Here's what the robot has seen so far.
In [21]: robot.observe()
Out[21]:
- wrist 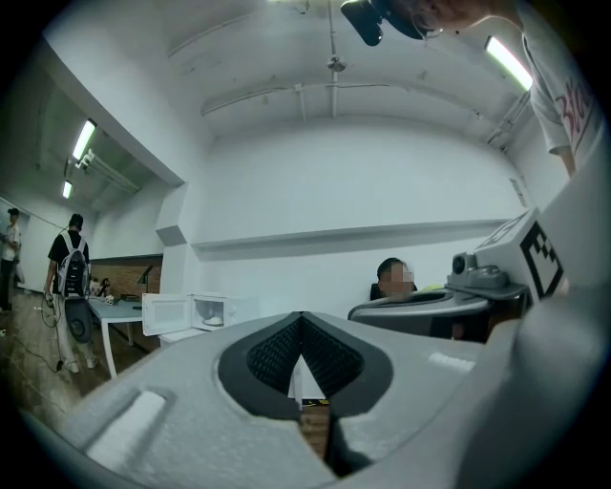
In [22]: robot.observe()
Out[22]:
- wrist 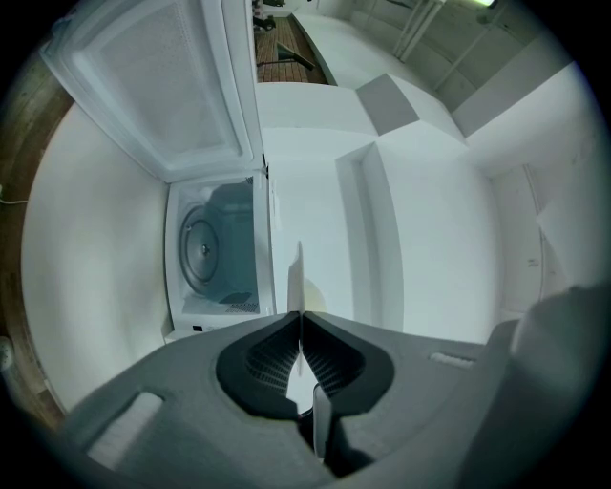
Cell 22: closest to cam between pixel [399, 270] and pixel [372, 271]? pixel [399, 270]
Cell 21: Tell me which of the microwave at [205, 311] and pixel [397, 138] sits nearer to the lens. microwave at [205, 311]
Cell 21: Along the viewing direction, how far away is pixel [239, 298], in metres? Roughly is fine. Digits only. 0.8
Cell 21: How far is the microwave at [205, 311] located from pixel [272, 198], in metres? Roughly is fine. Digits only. 1.2
